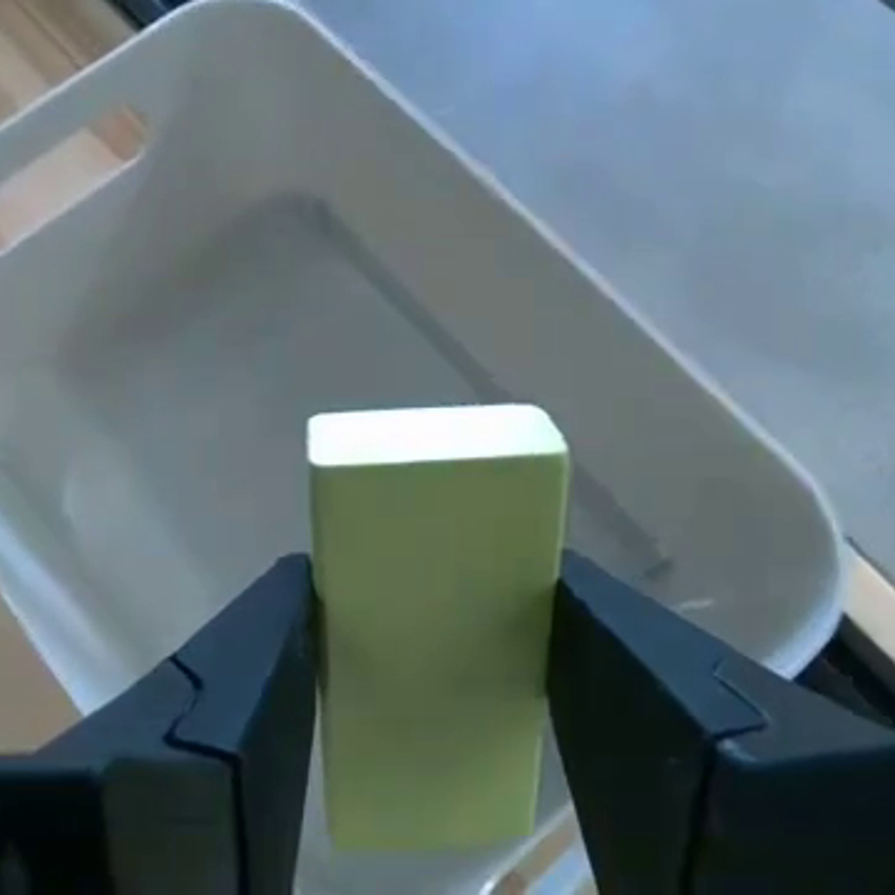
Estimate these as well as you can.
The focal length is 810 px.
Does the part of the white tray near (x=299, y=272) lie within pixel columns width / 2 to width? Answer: no
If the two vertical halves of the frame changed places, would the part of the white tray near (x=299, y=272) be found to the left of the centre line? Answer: no
